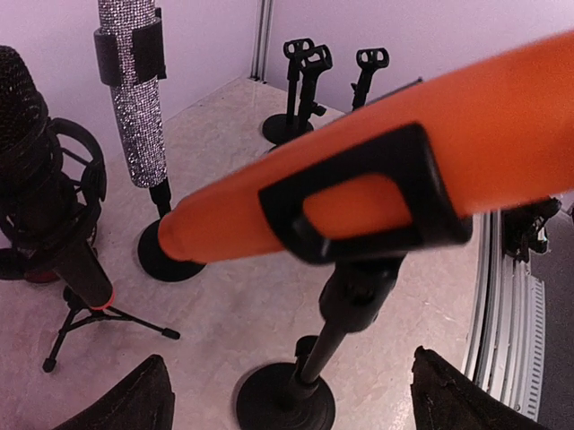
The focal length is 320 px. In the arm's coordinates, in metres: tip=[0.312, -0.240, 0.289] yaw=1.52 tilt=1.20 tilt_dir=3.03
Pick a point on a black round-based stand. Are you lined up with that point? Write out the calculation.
Black round-based stand: at (156, 263)
Where the gripper would land if it went straight down: (260, 429)
Error right in the image ≈ -0.151 m
Error up in the image ≈ 0.206 m
Image right, in the arm's axes = (cos(yaw), sin(yaw)) = (cos(1.52), sin(1.52)) = (0.051, 0.999)
Image up, in the arm's axes = (-sin(yaw), cos(yaw)) = (-0.999, 0.051)
Move = error right × image right + error up × image up = -0.151 × (0.051, 0.999) + 0.206 × (-0.999, 0.051) = (-0.213, -0.140) m
New position = tip + move = (0.312, -0.240) + (-0.213, -0.140) = (0.099, -0.380) m
Length of the move = √((-0.213)² + (-0.140)²) = 0.255 m
Lined up (within 0.02 m)? 0.255 ≥ 0.02, so no
